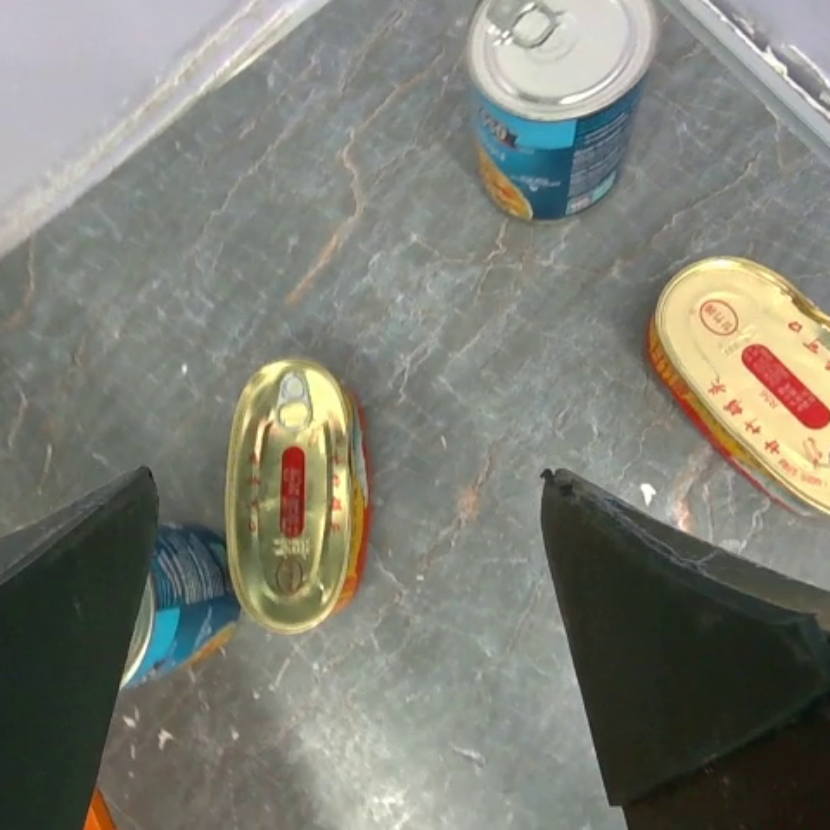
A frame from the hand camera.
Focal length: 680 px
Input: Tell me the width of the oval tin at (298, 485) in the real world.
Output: 7.7cm.
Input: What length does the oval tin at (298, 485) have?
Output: 14.5cm.
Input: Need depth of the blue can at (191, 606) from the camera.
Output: 33.6cm.
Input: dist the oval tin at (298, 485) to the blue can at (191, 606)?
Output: 8.3cm.
